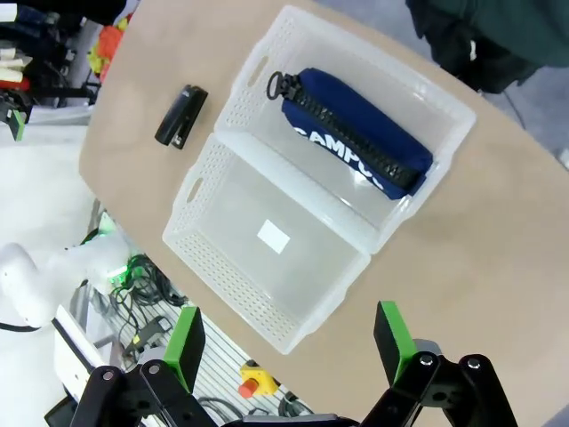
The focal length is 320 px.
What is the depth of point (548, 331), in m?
0.352
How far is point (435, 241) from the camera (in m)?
0.419
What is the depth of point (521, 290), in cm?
37.0
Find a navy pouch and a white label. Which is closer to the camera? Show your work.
Navy pouch: pixel (324, 110), depth: about 35.5 cm
White label: pixel (271, 235), depth: about 52.4 cm
Compare the depths: 35.5 < 52.4
Closer: navy pouch
